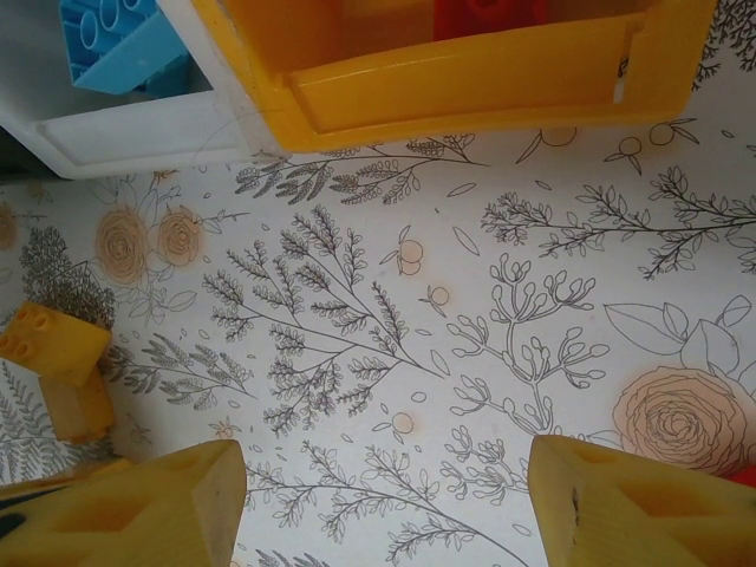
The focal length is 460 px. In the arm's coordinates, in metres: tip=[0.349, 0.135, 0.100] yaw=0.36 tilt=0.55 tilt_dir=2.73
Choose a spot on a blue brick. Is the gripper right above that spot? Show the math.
Blue brick: pixel (112, 40)
Going straight down, the gripper lands at: (479, 363)
Offset right in the picture ≈ -0.119 m
Offset up in the picture ≈ 0.119 m
Picture right, in the arm's axes = (cos(yaw), sin(yaw)) = (cos(0.36), sin(0.36)) = (0.936, 0.352)
Picture up, in the arm's axes = (-sin(yaw), cos(yaw)) = (-0.352, 0.936)
Move = offset right × picture right + offset up × picture up = -0.119 × (0.936, 0.352) + 0.119 × (-0.352, 0.936) = (-0.153, 0.069) m
Target = tip + move = (0.349, 0.135) + (-0.153, 0.069) = (0.196, 0.204) m
Distance to move = √((-0.153)² + 0.069²) = 0.168 m
Lined up (within 0.02 m)? 0.168 ≥ 0.02, so no
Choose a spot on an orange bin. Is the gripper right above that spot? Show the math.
Orange bin: pixel (473, 71)
Going straight down, the gripper lands at: (479, 363)
Offset right in the picture ≈ 0.008 m
Offset up in the picture ≈ 0.090 m
Picture right, in the arm's axes = (cos(yaw), sin(yaw)) = (cos(0.36), sin(0.36)) = (0.936, 0.352)
Picture up, in the arm's axes = (-sin(yaw), cos(yaw)) = (-0.352, 0.936)
Move = offset right × picture right + offset up × picture up = 0.008 × (0.936, 0.352) + 0.090 × (-0.352, 0.936) = (-0.024, 0.087) m
Target = tip + move = (0.349, 0.135) + (-0.024, 0.087) = (0.325, 0.222) m
Distance to move = √((-0.024)² + 0.087²) = 0.090 m
Lined up (within 0.02 m)? 0.090 ≥ 0.02, so no
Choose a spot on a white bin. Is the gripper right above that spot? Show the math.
White bin: pixel (119, 135)
Going straight down, the gripper lands at: (479, 363)
Offset right in the picture ≈ -0.130 m
Offset up in the picture ≈ 0.089 m
Picture right, in the arm's axes = (cos(yaw), sin(yaw)) = (cos(0.36), sin(0.36)) = (0.936, 0.352)
Picture up, in the arm's axes = (-sin(yaw), cos(yaw)) = (-0.352, 0.936)
Move = offset right × picture right + offset up × picture up = -0.130 × (0.936, 0.352) + 0.089 × (-0.352, 0.936) = (-0.153, 0.038) m
Target = tip + move = (0.349, 0.135) + (-0.153, 0.038) = (0.196, 0.173) m
Distance to move = √((-0.153)² + 0.038²) = 0.158 m
Lined up (within 0.02 m)? 0.158 ≥ 0.02, so no
